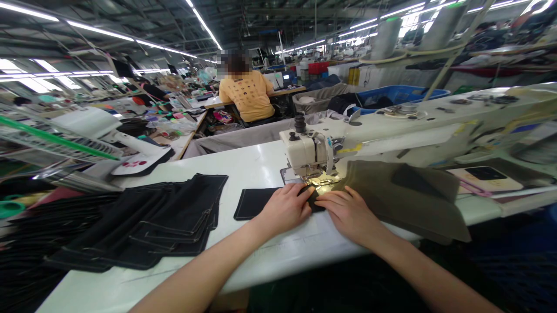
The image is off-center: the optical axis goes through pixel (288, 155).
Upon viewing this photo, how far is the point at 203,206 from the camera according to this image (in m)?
0.351

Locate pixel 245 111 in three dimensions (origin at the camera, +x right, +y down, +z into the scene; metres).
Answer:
(-0.437, -0.592, 1.367)

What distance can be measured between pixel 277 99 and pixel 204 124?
964 millimetres

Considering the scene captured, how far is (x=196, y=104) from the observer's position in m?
1.915

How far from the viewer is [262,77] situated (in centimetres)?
125.8

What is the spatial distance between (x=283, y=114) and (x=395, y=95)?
49.61 inches

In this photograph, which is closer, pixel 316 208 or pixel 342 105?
pixel 316 208

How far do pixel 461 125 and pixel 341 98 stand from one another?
1.000 m

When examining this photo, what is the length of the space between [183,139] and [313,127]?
3.262 ft

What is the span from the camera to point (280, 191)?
1.064 feet

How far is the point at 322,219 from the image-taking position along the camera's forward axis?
296mm

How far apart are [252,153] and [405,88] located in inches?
60.26

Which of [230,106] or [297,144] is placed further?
[230,106]

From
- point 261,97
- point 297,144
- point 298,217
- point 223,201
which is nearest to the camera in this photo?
point 297,144

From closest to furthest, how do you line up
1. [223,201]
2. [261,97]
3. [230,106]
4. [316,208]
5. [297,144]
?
1. [297,144]
2. [316,208]
3. [223,201]
4. [261,97]
5. [230,106]

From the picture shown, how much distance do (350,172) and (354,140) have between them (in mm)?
206

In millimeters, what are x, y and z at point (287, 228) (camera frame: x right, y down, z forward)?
(-1, 185, 260)

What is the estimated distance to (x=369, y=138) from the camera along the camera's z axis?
226 millimetres

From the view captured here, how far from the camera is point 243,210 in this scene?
363 mm

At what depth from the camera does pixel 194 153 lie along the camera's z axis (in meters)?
0.808

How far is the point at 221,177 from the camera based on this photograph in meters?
0.437

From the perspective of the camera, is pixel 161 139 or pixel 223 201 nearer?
pixel 223 201

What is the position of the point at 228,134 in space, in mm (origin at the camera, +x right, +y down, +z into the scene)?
(-398, -190, 898)
